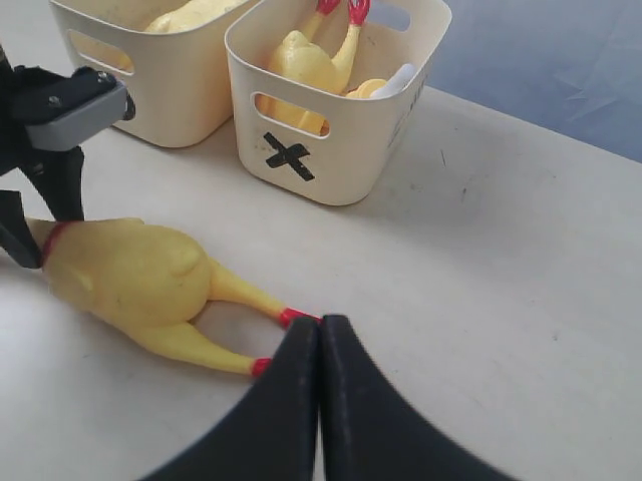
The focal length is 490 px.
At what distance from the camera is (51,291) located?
1.253ft

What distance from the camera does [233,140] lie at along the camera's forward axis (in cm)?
57.9

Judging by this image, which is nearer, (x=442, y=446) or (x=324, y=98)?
(x=442, y=446)

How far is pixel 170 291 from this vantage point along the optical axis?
382 mm

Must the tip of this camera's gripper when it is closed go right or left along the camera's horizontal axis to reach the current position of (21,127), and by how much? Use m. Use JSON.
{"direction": "left", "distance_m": 0.177}

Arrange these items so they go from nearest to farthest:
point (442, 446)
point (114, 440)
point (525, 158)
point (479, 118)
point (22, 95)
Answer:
point (442, 446), point (22, 95), point (114, 440), point (525, 158), point (479, 118)

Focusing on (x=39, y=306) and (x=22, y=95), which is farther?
(x=39, y=306)

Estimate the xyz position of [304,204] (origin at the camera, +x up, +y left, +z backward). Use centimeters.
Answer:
(1.6, 1.6, -52.1)

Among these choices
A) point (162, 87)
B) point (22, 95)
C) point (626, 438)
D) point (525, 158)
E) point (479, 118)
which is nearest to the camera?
point (22, 95)

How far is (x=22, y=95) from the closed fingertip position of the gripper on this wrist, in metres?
0.26

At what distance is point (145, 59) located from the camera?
1.535 feet

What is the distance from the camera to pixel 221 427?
7.2 centimetres

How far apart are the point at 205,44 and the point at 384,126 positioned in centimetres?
18.7

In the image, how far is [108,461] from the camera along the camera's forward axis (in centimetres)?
34.0

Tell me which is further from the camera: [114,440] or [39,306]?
[39,306]

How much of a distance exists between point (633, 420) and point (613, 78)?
19.40 inches

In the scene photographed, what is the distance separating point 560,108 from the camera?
76.5 cm

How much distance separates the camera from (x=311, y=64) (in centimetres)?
50.2

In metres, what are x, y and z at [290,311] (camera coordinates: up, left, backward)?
(-0.078, 0.025, -0.421)

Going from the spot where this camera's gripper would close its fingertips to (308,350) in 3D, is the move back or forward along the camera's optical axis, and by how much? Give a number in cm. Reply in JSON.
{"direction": "back", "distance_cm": 2.3}

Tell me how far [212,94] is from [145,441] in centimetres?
33.6

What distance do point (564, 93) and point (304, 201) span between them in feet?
1.55

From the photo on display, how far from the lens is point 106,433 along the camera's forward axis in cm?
35.2

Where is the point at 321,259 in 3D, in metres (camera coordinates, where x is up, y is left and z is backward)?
(-0.038, -0.002, -0.475)

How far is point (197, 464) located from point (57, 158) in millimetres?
340

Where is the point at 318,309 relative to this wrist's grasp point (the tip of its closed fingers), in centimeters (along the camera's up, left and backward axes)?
(-4.7, 0.0, -31.7)

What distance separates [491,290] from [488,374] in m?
0.09
